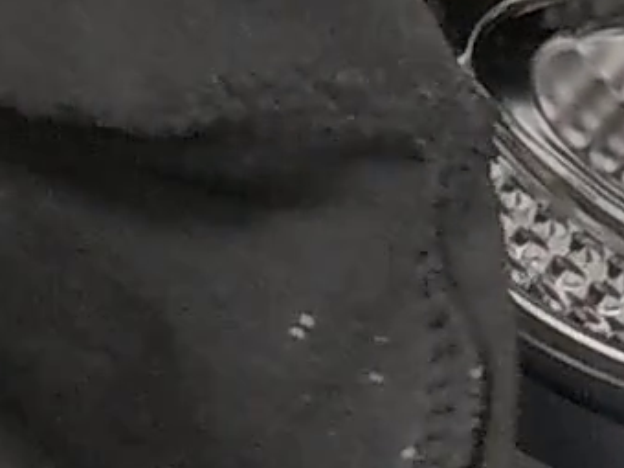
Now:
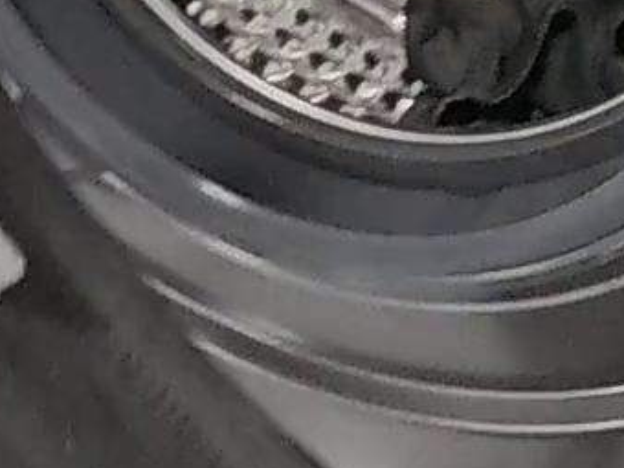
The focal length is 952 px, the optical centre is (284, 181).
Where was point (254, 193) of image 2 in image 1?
[537, 445]
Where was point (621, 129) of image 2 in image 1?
out of view
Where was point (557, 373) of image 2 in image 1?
out of view
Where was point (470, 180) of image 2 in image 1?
out of view
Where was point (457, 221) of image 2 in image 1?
out of view
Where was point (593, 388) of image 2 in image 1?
out of view
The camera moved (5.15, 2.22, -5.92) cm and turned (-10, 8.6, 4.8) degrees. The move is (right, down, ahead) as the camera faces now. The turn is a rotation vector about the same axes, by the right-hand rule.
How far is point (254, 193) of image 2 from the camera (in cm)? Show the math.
In image 1: (537, 445)
Lens distortion: too large to triangulate
Depth ~ 38.4 cm
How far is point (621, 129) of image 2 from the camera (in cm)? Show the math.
In image 1: out of view, so can't triangulate
Depth ~ 33.5 cm
